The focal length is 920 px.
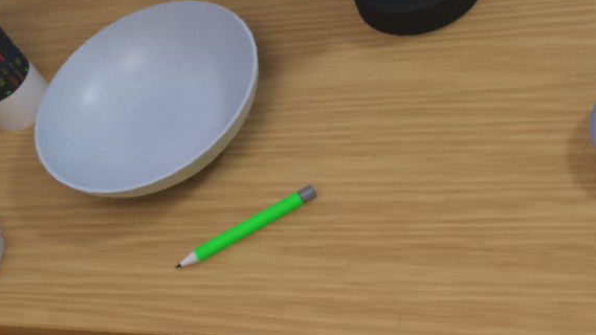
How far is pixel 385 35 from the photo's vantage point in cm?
75.0

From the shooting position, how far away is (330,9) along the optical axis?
2.589 feet

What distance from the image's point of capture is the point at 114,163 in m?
0.760

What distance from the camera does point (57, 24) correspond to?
35.82 inches

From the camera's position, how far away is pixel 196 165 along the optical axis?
67.7 centimetres

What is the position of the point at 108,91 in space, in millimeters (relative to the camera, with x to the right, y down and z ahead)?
(-165, -66, 800)

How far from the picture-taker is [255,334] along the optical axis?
2.061 feet

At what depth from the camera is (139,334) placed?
0.664 m

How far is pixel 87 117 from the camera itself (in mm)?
787

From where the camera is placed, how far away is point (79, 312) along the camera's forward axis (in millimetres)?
690

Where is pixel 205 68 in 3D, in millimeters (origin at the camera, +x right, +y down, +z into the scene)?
(-79, -85, 786)

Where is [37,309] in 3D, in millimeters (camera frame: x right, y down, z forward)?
(-200, 109, 706)
